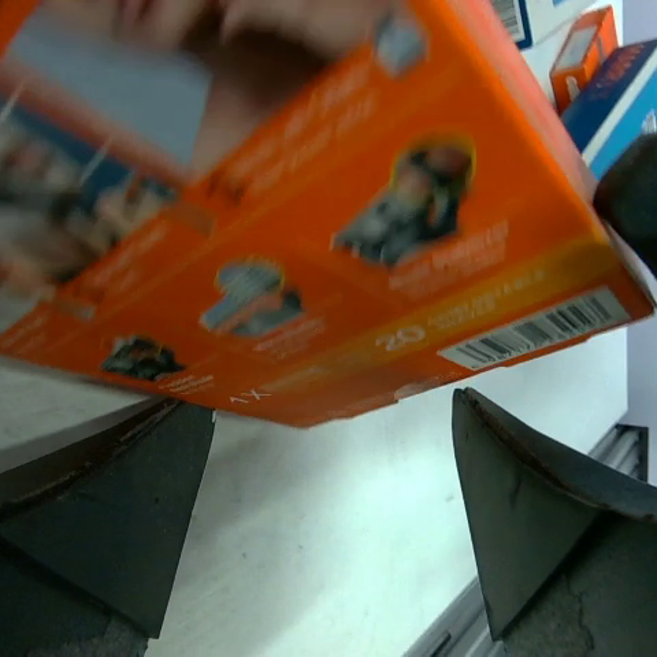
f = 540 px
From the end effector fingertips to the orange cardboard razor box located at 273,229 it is 7.9 centimetres.
